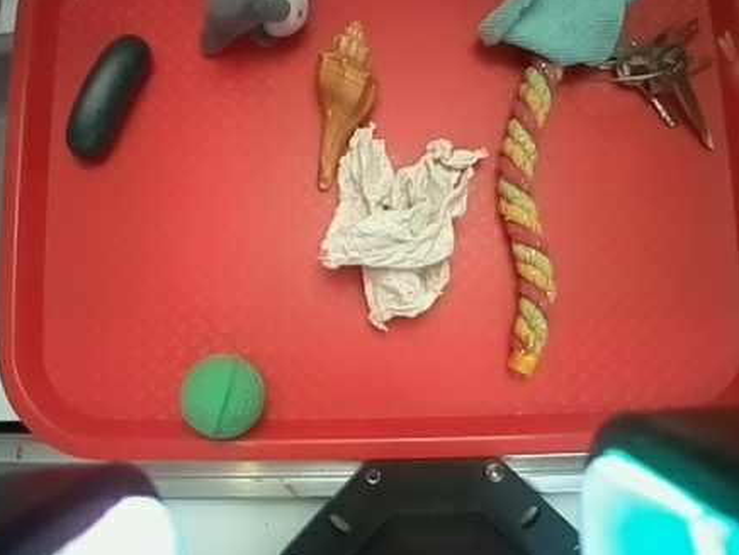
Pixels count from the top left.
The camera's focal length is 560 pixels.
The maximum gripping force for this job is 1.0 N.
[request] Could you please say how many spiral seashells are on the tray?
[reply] There is one spiral seashell on the tray.
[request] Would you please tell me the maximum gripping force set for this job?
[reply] The maximum gripping force is set to 1.0 N.
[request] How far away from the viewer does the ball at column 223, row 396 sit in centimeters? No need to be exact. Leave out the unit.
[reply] 28
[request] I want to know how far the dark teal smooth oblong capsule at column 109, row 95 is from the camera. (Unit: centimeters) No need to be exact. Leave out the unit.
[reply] 32
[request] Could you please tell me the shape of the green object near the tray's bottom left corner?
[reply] Round, like a ball
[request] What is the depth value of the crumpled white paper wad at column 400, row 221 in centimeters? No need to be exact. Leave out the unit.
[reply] 30
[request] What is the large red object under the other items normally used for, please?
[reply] Carrying or holding items
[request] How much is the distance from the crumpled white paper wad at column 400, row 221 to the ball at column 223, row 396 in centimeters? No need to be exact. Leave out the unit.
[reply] 13
